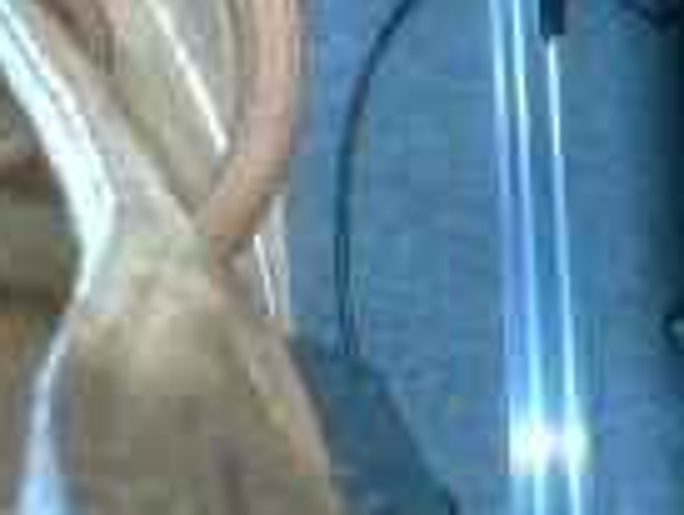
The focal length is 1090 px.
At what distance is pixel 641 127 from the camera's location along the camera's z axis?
132.4 centimetres

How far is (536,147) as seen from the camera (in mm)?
1253

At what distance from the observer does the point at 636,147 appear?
1312mm

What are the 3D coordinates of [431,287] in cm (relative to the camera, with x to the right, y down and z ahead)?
(8.7, 3.3, 115.1)

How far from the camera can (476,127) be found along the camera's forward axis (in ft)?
4.03

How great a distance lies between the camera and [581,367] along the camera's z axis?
1.20 m

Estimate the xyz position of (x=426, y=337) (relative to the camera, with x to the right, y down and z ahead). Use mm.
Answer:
(82, 83, 1134)

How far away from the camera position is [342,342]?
109.4 cm

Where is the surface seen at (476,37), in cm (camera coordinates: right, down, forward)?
(14.0, -23.7, 125.9)

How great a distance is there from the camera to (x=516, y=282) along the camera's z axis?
1.20m

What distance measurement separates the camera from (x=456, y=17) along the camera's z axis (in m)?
1.25

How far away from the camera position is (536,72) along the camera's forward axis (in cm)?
128.1
